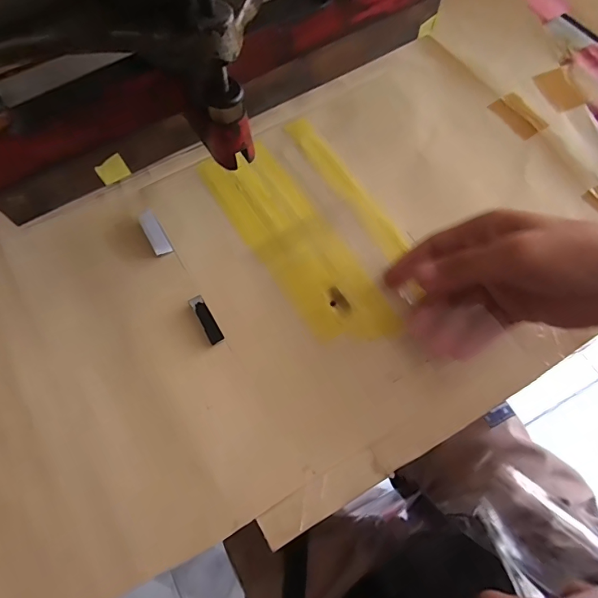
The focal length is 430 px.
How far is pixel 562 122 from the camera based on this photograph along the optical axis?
1.224 ft

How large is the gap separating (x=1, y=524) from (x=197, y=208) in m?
0.24

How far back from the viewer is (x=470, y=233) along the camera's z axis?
275mm

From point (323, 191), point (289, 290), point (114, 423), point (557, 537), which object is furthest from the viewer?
point (557, 537)

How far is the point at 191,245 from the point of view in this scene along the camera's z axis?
329mm

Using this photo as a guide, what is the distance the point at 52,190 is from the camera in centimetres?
30.8

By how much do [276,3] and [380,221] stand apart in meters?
0.17

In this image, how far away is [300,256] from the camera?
324mm

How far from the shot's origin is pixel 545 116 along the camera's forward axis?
0.38 metres

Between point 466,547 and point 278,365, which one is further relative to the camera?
point 466,547

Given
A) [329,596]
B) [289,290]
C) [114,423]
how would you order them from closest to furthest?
1. [114,423]
2. [289,290]
3. [329,596]

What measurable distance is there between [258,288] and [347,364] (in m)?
0.08

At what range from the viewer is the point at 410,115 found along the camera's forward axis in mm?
375

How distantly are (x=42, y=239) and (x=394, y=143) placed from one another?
0.961 ft

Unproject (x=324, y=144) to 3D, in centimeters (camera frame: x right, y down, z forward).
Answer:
(2.1, -13.0, 36.6)

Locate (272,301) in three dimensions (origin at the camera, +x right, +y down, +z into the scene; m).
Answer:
(-0.019, 0.002, 0.308)

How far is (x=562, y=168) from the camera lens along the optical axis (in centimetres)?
35.0

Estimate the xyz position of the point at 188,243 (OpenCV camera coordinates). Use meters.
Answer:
(-0.084, -0.042, 0.329)

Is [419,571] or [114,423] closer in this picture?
[114,423]

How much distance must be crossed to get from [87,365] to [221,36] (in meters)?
0.21

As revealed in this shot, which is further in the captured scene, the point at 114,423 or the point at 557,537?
the point at 557,537

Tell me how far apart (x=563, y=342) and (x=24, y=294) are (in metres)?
0.38

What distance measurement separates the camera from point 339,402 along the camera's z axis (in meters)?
0.28
